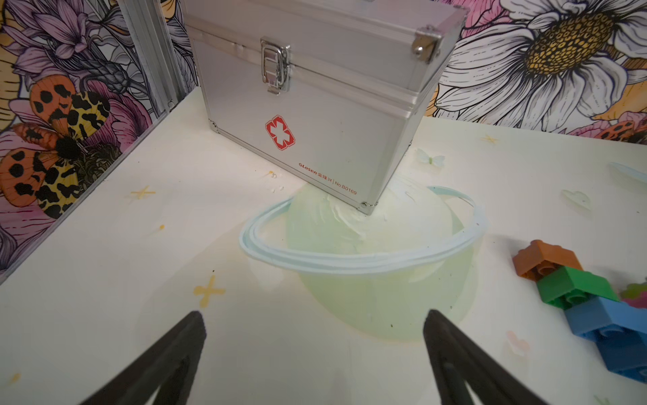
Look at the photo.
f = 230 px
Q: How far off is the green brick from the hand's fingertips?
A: 9.1 inches.
